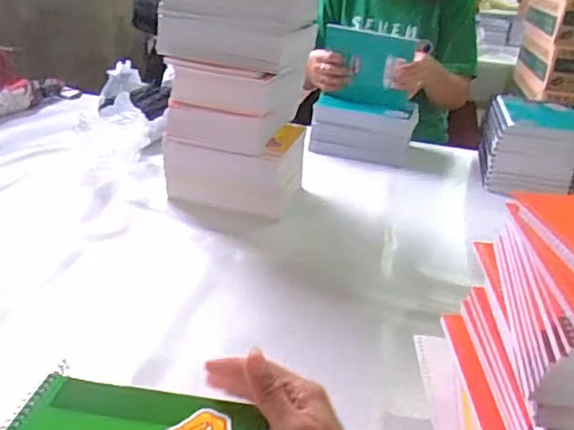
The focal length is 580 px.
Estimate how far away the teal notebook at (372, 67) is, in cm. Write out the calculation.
Endpoints: (325, 32), (417, 49)
Actual size ≈ 19.4 cm
Size in the image = √((417 − 325)² + (49 − 32)²) = 94 px
Distance = focal length × actual size ÷ size in the image = 580 × 19.4 ÷ 94 = 119.7 cm
